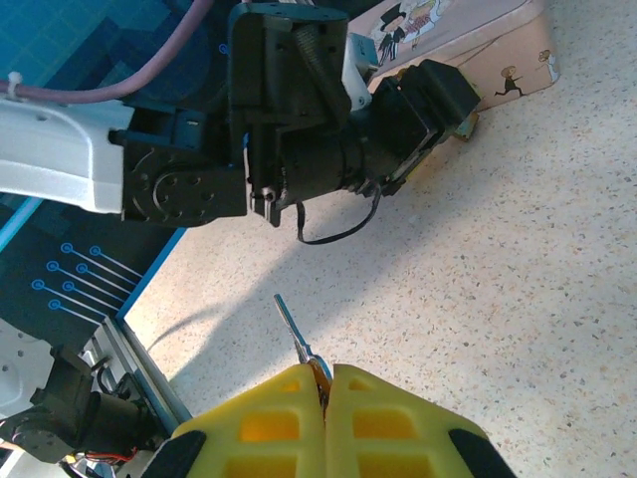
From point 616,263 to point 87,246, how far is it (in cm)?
73.6

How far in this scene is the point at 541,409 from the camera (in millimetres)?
229

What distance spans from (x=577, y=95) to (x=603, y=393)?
255 mm

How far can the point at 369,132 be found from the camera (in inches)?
11.33

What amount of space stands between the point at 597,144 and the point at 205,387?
0.435 meters

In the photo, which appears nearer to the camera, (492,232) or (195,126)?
(195,126)

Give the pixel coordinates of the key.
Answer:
[295, 335]

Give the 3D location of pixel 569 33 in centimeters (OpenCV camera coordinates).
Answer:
(24.9, -20.9, 38.4)

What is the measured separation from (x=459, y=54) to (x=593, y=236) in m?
0.199

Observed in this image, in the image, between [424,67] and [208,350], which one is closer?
[424,67]

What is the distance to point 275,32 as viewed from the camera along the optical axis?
20.7cm

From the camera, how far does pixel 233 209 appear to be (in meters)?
0.251

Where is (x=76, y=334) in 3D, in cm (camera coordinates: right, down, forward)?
(-43.6, 16.3, 69.0)

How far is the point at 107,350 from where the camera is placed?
2.079 ft

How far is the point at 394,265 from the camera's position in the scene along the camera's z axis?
14.16 inches

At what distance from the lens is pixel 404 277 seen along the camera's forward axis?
0.345 metres

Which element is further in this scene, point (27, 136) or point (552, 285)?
point (552, 285)

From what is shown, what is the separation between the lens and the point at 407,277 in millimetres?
343
